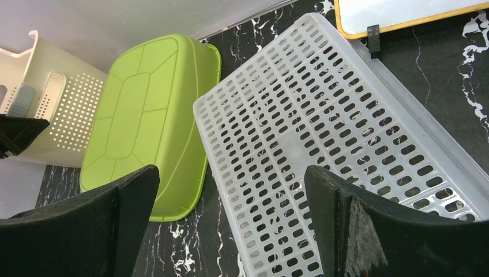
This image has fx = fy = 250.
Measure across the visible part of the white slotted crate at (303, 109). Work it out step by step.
Actual size ≈ 25.2 cm
Edge pixels: (214, 177), (423, 107)
Size in the image = √((423 − 214)² + (177 − 107)²) = 220 px
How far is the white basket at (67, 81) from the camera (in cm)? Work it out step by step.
Actual size ≈ 24.0 cm
Edge pixels: (37, 162), (55, 46)
Size in the image = √((55 − 37)² + (162 − 46)²) = 117 px
Depth = focal length × actual size ÷ size in the image = 250 × 24.0 ÷ 117 = 51.3 cm
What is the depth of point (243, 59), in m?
0.449
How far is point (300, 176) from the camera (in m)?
0.232
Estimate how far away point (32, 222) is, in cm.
6.1
